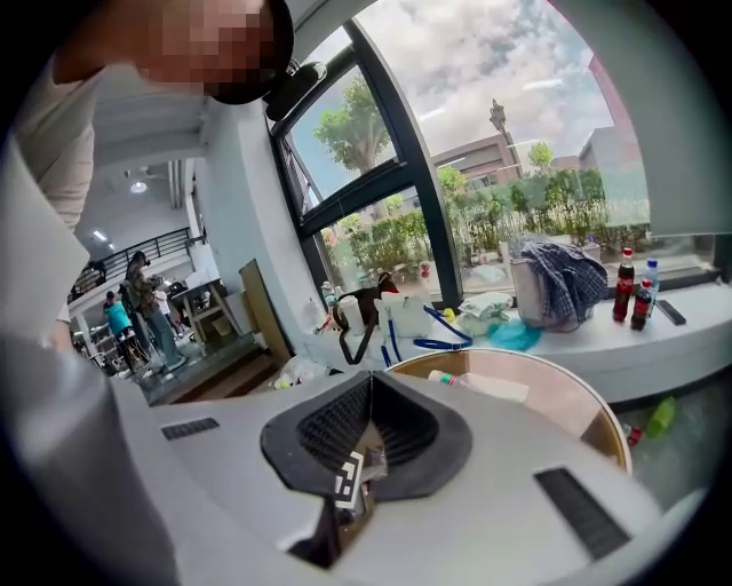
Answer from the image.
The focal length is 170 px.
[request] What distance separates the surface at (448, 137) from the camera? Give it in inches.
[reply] 21.3 inches
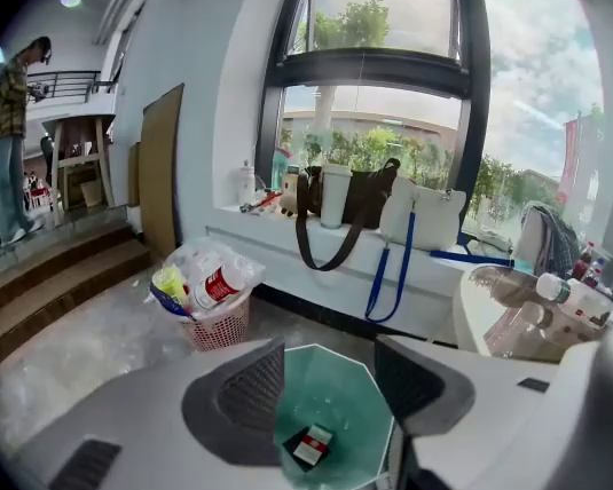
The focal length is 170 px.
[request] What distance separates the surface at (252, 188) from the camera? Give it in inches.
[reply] 30.7 inches
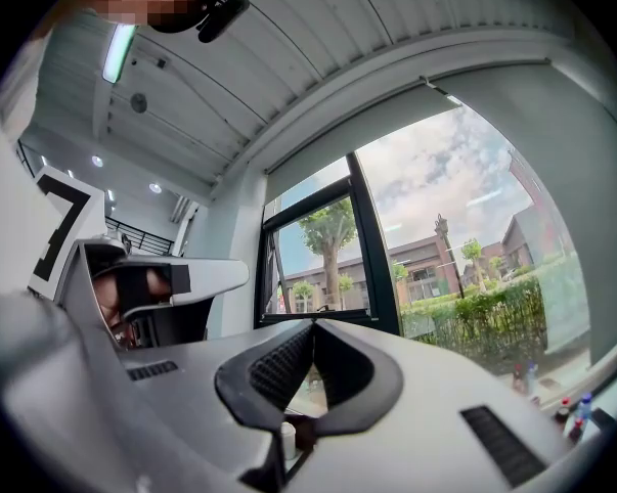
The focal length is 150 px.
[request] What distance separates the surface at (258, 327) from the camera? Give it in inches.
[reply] 41.0 inches
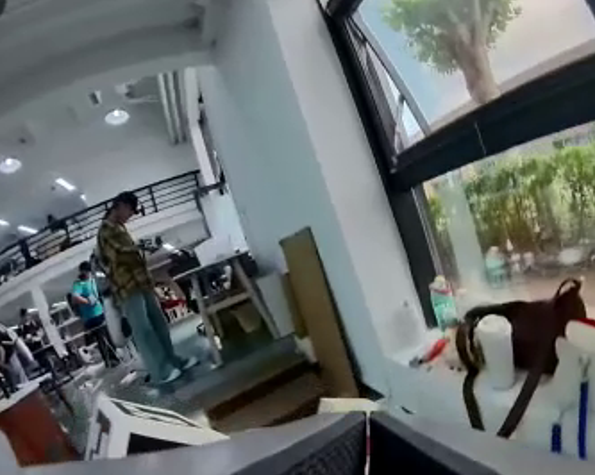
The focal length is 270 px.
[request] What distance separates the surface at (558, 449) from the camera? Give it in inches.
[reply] 11.4 inches
